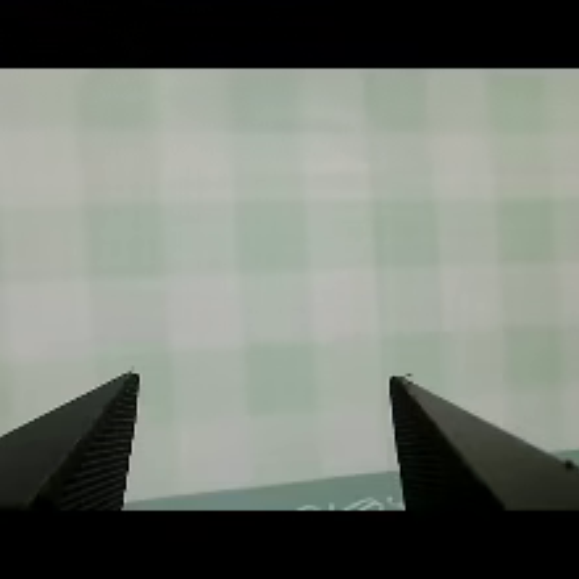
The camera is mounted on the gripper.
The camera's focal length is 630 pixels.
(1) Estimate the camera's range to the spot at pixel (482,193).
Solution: Its depth is about 37.9 cm.
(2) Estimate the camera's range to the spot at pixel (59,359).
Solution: Its depth is about 31.3 cm.
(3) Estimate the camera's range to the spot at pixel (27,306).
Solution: Its depth is about 30.9 cm.
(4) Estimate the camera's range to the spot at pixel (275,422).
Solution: Its depth is about 34.2 cm.
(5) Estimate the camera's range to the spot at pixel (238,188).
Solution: Its depth is about 33.9 cm.
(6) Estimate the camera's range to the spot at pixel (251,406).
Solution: Its depth is about 33.9 cm.
